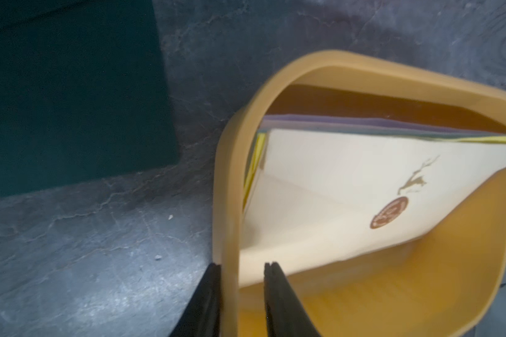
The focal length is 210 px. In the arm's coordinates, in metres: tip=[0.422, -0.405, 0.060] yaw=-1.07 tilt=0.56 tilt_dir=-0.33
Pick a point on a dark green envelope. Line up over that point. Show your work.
Dark green envelope: at (60, 114)
Going straight down, the gripper lands at: (212, 227)
Offset right in the picture ≈ -0.074 m
Offset up in the picture ≈ 0.068 m
Picture right, in the arm's axes = (cos(yaw), sin(yaw)) = (cos(-1.07), sin(-1.07)) = (0.480, -0.877)
Picture up, in the arm's axes = (-sin(yaw), cos(yaw)) = (0.877, 0.480)
Move = offset right × picture right + offset up × picture up = -0.074 × (0.480, -0.877) + 0.068 × (0.877, 0.480) = (0.024, 0.098) m
New position = tip + move = (0.422, -0.405) + (0.024, 0.098) = (0.446, -0.307) m
Length of the move = √(0.024² + 0.098²) = 0.101 m
Lined up to begin with (within 0.02 m)? 0.101 ≥ 0.02, so no
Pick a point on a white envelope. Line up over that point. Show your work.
White envelope: at (348, 195)
Going straight down, the gripper lands at: (212, 227)
Offset right in the picture ≈ 0.064 m
Offset up in the picture ≈ 0.027 m
Picture right, in the arm's axes = (cos(yaw), sin(yaw)) = (cos(-1.07), sin(-1.07)) = (0.480, -0.877)
Picture up, in the arm's axes = (-sin(yaw), cos(yaw)) = (0.877, 0.480)
Move = offset right × picture right + offset up × picture up = 0.064 × (0.480, -0.877) + 0.027 × (0.877, 0.480) = (0.054, -0.043) m
New position = tip + move = (0.422, -0.405) + (0.054, -0.043) = (0.476, -0.448) m
Length of the move = √(0.054² + (-0.043)²) = 0.069 m
Lined up to begin with (within 0.02 m)? 0.069 ≥ 0.02, so no
